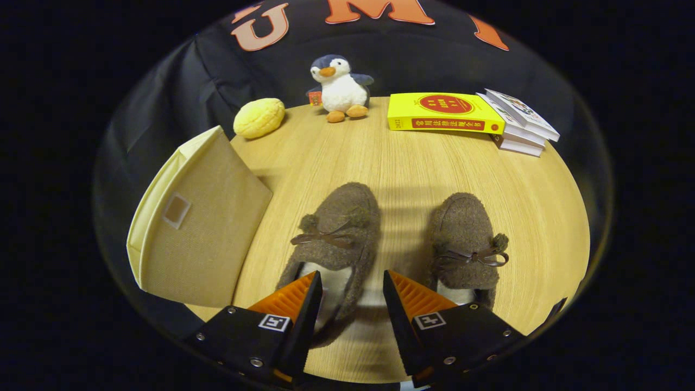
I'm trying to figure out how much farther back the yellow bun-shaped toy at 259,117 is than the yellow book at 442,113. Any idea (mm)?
98 millimetres.
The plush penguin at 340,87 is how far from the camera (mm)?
353 millimetres.
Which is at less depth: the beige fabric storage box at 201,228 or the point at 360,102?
The beige fabric storage box at 201,228.
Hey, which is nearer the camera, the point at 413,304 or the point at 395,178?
The point at 413,304.
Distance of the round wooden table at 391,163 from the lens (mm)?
308 millimetres.
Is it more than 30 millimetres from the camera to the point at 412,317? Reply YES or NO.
YES.
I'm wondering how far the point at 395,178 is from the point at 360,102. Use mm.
269 millimetres.
